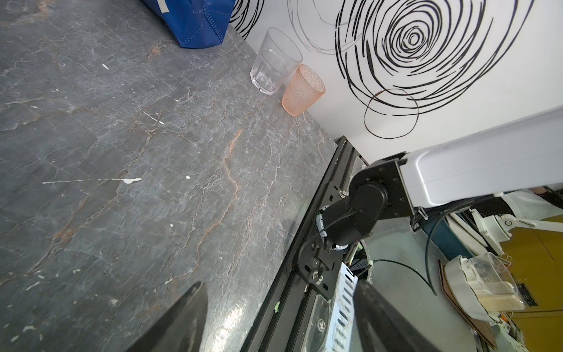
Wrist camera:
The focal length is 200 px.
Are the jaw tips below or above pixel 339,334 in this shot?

above

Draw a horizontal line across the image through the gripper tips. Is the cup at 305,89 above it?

yes

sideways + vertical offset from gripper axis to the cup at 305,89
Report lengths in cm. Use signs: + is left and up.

-5.3, 5.8

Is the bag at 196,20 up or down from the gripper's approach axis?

up

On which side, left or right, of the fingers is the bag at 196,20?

left

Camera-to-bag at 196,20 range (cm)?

31.5

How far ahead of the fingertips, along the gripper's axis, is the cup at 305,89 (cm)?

36.4

